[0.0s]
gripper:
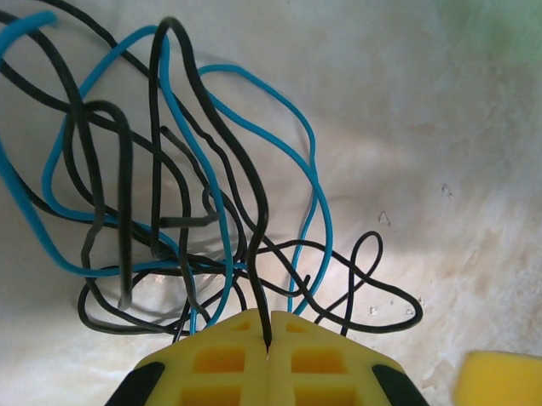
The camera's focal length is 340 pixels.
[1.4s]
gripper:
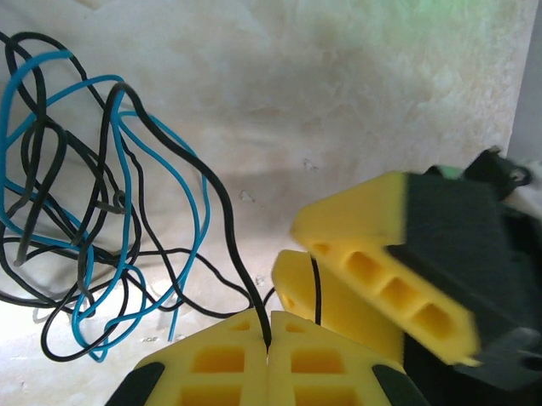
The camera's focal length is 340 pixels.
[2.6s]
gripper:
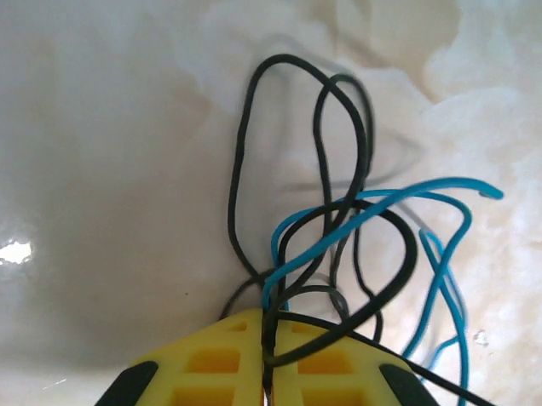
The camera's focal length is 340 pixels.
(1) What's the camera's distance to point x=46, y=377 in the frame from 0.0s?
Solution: about 3.8 inches
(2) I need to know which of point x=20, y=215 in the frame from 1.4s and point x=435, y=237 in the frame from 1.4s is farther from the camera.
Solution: point x=20, y=215 in the frame from 1.4s
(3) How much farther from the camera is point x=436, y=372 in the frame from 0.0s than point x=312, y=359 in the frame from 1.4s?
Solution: 7.3 inches
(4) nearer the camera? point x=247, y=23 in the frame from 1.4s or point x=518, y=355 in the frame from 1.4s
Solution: point x=518, y=355 in the frame from 1.4s
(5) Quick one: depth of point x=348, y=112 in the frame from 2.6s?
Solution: about 3.5 inches
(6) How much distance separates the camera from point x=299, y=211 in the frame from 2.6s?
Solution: about 3.6 inches
